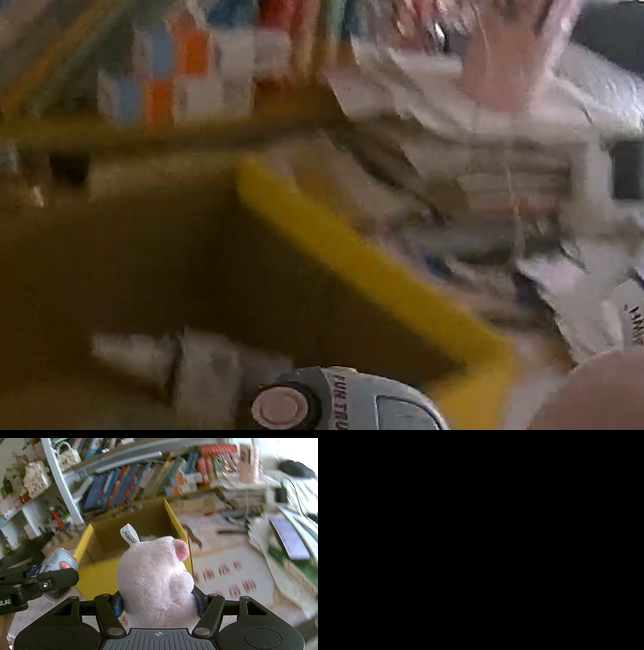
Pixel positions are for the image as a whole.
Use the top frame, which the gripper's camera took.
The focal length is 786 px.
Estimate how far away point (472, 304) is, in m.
0.589
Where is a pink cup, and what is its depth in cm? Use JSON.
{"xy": [528, 16], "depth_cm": 69.6}
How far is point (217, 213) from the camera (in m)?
0.447
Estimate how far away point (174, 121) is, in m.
0.700
